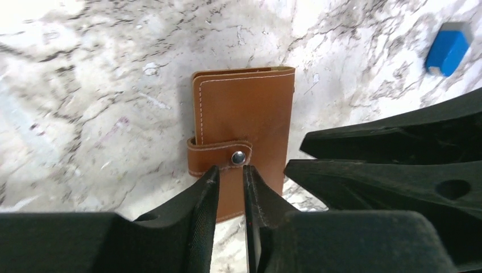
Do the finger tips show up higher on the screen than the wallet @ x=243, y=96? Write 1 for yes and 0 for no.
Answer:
0.
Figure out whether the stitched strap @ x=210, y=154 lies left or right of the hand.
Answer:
Left.
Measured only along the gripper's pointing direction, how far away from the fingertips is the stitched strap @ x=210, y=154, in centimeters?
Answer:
1cm.
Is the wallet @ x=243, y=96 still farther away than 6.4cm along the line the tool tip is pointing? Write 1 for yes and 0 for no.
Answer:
0
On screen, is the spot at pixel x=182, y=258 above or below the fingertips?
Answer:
Below.
